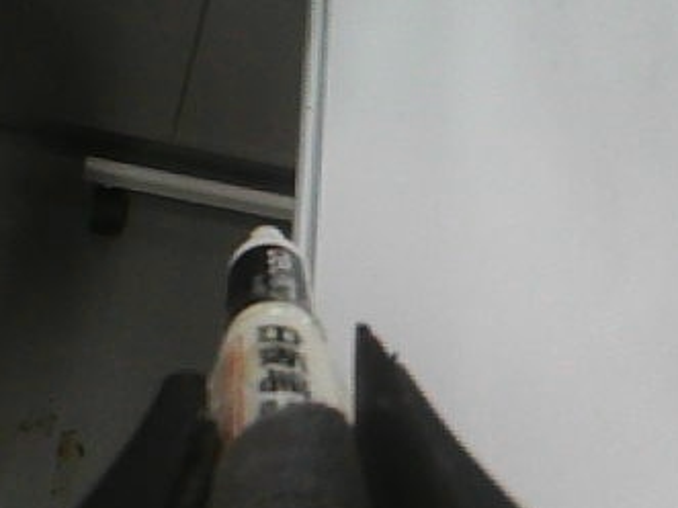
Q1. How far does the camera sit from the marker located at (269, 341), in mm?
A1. 121 mm.

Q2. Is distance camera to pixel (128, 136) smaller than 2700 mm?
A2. Yes.

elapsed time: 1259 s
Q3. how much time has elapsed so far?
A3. 1259 seconds have elapsed.

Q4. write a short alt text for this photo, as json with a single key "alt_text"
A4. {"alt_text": "a dark gripper holding a white and black marker beside the edge of a large white surface"}

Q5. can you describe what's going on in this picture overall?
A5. a dark gripper is holding a white marker with a black end and dark printed characters on it. a big plain white surface fills the right side, and the left side is a dim grey floor area with a pale bar that has a dark foot under it.

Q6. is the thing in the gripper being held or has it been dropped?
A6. it's still being held between the gripper's fingers.

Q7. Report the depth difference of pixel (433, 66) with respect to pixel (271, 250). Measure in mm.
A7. 370 mm.

